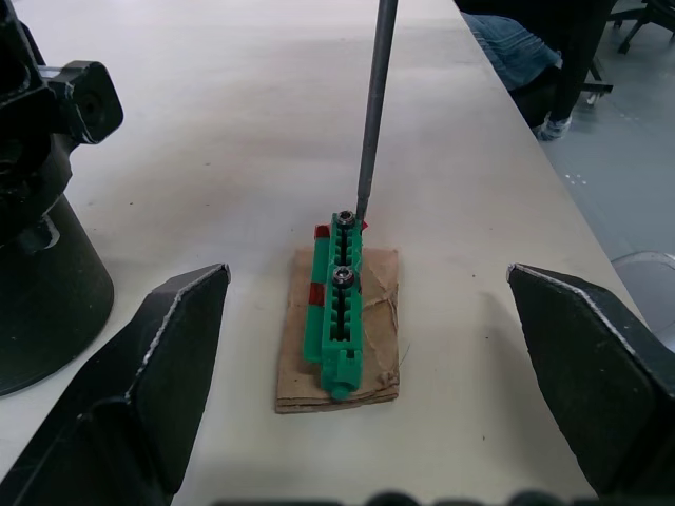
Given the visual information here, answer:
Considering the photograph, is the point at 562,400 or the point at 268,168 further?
the point at 268,168

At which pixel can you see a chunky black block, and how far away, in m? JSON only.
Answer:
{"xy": [43, 211], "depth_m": 0.078}

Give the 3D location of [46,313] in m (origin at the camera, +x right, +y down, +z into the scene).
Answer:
(-0.065, 0.014, 0.092)

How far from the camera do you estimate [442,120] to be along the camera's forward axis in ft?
0.601

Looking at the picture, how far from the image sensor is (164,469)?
0.214ft

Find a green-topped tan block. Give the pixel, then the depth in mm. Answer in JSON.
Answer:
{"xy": [340, 316], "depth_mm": 96}

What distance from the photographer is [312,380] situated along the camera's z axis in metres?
0.094

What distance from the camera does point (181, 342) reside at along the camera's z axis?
0.073 m

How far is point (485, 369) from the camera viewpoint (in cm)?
9.6

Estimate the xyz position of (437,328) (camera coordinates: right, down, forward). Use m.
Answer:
(0.025, 0.019, 0.104)

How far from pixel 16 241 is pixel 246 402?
56mm

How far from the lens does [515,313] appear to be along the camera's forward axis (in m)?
0.107

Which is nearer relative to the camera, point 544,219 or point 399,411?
point 399,411

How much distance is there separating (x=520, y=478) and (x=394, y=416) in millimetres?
26

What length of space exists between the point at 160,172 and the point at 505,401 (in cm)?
14.1

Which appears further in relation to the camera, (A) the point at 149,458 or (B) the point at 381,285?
(B) the point at 381,285

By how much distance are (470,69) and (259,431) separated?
0.214m

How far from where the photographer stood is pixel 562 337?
0.077m

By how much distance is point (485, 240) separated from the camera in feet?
0.415
